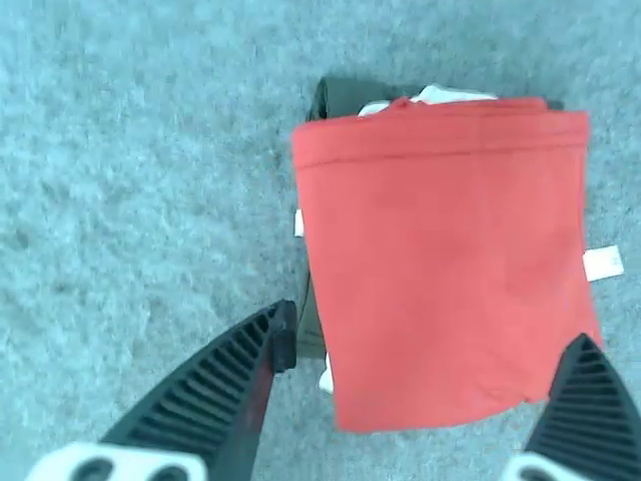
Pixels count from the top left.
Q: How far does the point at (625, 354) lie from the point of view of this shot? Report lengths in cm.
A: 29.9cm
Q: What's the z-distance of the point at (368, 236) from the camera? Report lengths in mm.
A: 224mm
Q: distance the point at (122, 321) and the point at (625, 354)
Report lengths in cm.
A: 32.2cm
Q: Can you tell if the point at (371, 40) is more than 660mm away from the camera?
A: no
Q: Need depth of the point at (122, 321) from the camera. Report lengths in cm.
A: 27.2cm
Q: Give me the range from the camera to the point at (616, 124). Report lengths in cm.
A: 28.9cm
